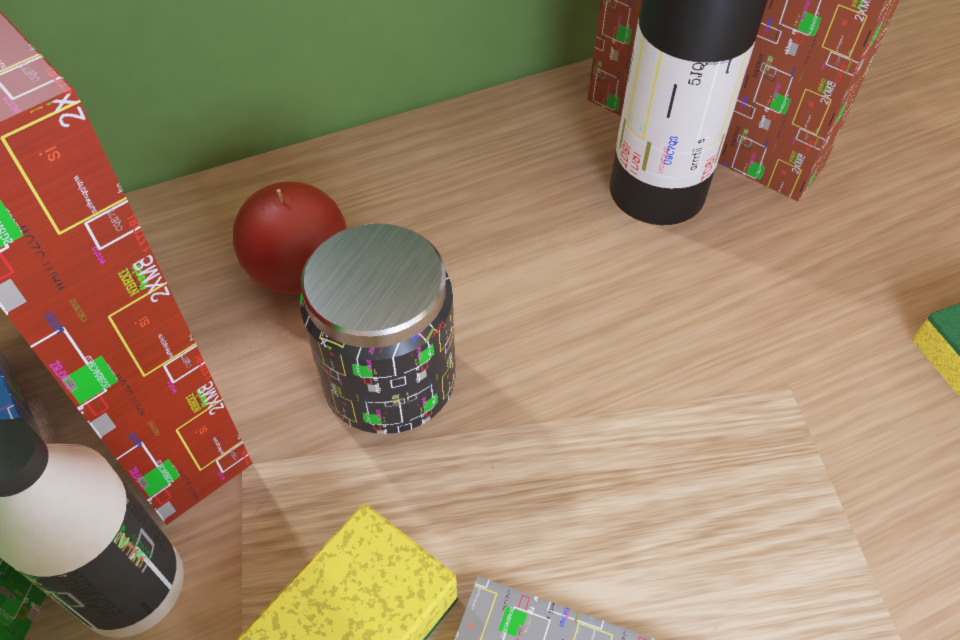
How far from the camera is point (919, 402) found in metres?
0.560

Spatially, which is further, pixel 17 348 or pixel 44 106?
pixel 17 348

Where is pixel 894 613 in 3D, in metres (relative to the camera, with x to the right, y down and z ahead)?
(0.234, 0.166, 0.480)

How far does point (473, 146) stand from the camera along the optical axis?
70.2 cm

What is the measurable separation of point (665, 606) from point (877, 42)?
0.402 m

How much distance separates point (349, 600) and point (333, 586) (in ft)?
0.038

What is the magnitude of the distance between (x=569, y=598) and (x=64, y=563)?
26.3cm

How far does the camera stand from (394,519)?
510 millimetres

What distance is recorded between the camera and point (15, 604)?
1.496 feet

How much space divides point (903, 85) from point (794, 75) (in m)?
0.220

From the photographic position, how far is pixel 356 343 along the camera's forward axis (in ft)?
1.521

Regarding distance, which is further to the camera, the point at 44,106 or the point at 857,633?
the point at 857,633

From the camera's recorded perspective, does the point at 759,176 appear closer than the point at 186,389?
No

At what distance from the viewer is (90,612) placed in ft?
1.423

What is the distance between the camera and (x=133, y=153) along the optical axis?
649mm

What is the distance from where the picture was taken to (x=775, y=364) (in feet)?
1.894

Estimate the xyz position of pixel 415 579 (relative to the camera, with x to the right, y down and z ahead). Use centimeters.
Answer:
(-3.4, 13.8, 45.0)

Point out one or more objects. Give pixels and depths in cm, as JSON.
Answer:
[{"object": "bottle", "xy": [83, 534], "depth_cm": 38.2}]
